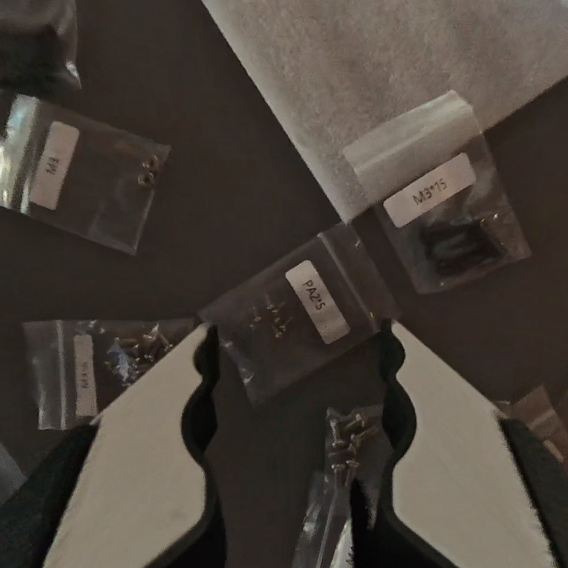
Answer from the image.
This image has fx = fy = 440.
Which one's nearer, the spot at 519,436 or the labelled bag near 292,322?
Answer: the spot at 519,436
Calculate the distance from the spot at 209,69 to the labelled bag near 292,322. Report lengths in metres.
Answer: 0.093m
nearer the camera? the spot at 239,104 or the spot at 465,567
Answer: the spot at 465,567
Find the distance between the spot at 477,298 and the spot at 239,104. Report lengths in metres.
Answer: 0.108m
Can you tell how far the spot at 489,130 is from the camera, in metres?
Answer: 0.156m
Which has more distance from the camera: the spot at 477,298 or the spot at 209,69?
Answer: the spot at 209,69
